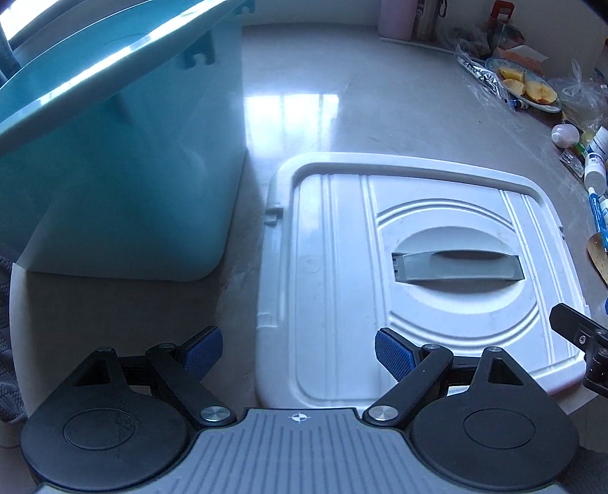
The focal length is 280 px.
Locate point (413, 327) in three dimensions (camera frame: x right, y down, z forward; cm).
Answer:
(7.8, 4.4, 18.0)

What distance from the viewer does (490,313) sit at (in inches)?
7.17

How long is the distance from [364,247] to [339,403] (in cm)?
11.2

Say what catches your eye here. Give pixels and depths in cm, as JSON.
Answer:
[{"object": "grey handle", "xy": [456, 266], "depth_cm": 20.0}, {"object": "white lid", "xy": [342, 266], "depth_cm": 20.1}, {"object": "teal plastic bin", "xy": [114, 163], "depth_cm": 8.5}]

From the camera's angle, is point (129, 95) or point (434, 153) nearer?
point (129, 95)

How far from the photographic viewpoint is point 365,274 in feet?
0.65

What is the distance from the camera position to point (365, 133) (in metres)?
0.29

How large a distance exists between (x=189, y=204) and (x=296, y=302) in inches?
3.68

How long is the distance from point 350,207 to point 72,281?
0.27 meters

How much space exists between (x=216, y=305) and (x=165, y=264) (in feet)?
0.16

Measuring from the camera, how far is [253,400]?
0.560 feet

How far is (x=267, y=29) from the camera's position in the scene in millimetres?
497

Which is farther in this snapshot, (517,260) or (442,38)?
(442,38)

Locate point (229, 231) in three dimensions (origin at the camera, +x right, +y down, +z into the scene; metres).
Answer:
(-0.058, -0.026, 0.230)

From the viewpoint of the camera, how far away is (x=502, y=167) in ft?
0.90

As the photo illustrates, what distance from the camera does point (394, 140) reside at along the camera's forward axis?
0.938 ft

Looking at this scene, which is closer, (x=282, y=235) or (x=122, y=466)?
(x=122, y=466)

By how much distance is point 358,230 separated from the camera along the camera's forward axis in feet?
0.70
